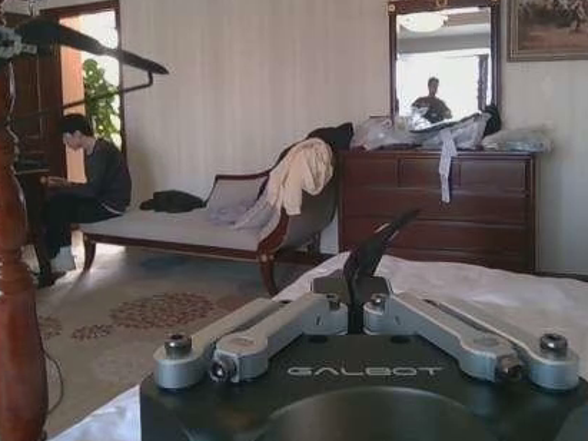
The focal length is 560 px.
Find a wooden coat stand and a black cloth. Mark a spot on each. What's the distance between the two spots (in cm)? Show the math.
Wooden coat stand: pixel (17, 388), depth ≈ 99.6 cm
Black cloth: pixel (106, 185), depth ≈ 404.2 cm
Gap in the image plane ≈ 101.5 cm
Depth gap = 404.2 − 99.6 = 304.6 cm
Total distance = √(gap in the image plane² + depth gap²) = √(101.5² + 304.6²) = 321.1 cm
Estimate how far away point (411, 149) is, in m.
3.329
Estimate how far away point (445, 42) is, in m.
3.612
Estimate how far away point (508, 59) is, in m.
3.506
